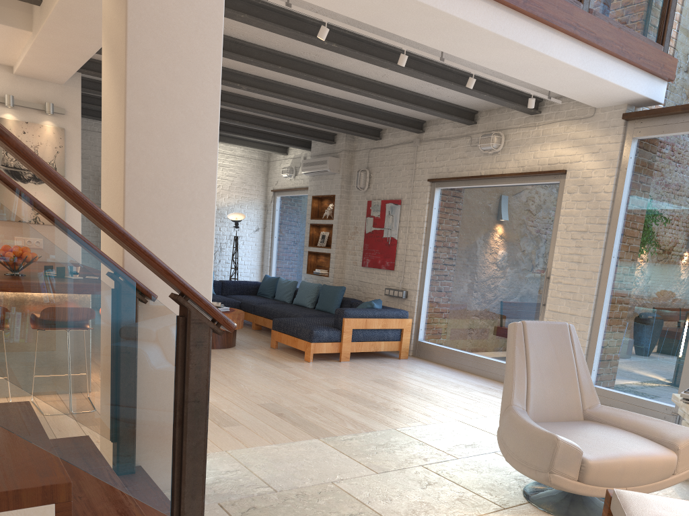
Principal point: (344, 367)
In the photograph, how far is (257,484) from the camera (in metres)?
3.29

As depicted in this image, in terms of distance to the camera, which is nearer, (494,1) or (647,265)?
(494,1)

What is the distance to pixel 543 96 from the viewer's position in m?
5.37

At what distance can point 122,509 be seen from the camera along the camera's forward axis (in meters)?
2.10

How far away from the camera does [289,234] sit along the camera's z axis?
420 inches

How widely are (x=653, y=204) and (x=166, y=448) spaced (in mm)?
5022

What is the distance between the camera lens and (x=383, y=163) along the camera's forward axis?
27.0ft

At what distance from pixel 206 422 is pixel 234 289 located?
8.25 m

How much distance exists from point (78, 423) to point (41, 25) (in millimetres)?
3909

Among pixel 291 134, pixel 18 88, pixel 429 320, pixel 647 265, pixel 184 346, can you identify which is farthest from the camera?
pixel 291 134

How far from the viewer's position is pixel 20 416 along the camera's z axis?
177cm

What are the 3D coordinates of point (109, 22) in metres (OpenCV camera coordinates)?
(-1.11, -1.63, 2.77)

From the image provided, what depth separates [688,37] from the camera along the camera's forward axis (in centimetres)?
546

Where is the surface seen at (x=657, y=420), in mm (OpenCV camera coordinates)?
(1815, 312, 3398)

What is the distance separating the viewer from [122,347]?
189cm

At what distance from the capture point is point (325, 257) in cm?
956

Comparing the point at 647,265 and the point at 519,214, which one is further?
the point at 519,214

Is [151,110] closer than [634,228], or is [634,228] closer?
[151,110]

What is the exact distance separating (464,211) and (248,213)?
5133mm

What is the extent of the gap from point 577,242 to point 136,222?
4.54m

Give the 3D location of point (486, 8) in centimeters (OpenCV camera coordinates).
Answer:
(94, -239, 391)

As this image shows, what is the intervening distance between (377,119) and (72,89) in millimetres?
3377

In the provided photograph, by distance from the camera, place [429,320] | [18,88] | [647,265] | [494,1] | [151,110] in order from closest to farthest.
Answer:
[151,110], [494,1], [647,265], [18,88], [429,320]
